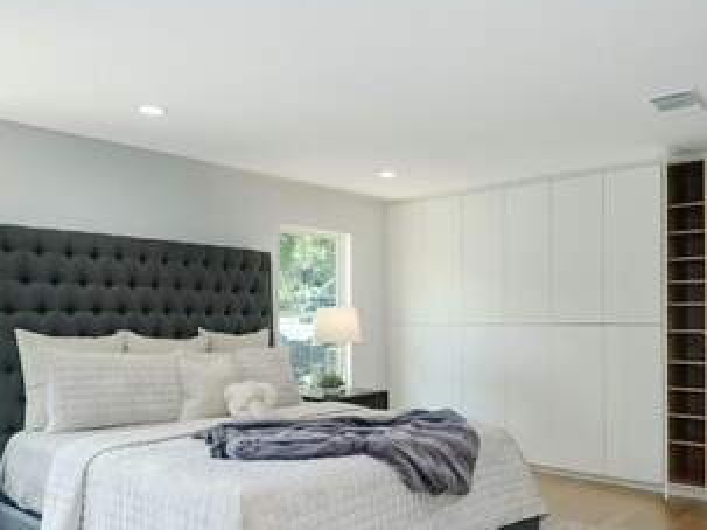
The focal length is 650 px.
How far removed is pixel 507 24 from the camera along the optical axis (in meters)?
2.52

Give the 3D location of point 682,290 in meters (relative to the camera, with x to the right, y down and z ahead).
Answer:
(2.34, 0.20, 4.64)

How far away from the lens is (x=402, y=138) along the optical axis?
408cm

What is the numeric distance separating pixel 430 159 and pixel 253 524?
3169 mm

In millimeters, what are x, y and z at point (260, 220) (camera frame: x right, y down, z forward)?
(-715, -320, 5051)

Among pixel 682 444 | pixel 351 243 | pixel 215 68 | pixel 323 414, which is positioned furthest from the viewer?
pixel 351 243

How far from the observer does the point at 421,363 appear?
5917 mm

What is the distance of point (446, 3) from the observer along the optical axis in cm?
235

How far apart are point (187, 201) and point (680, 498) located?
394 cm

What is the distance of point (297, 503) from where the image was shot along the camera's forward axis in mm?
2108

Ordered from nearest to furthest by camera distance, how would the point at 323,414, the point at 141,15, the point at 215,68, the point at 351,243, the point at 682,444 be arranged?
the point at 141,15 < the point at 215,68 < the point at 323,414 < the point at 682,444 < the point at 351,243

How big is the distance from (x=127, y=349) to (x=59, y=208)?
0.92 metres

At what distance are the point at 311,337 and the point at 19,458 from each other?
2.63 m

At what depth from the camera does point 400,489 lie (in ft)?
8.16

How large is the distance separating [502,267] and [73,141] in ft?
10.8

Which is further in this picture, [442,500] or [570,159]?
[570,159]

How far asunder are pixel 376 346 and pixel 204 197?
2.27 m

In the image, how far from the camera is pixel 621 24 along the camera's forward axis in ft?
8.28

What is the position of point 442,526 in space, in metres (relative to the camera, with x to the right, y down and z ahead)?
(0.37, 1.09, 2.63)

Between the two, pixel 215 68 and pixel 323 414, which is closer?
pixel 215 68

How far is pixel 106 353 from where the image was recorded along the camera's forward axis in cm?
346

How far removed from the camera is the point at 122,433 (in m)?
3.02

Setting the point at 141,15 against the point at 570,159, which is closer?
the point at 141,15
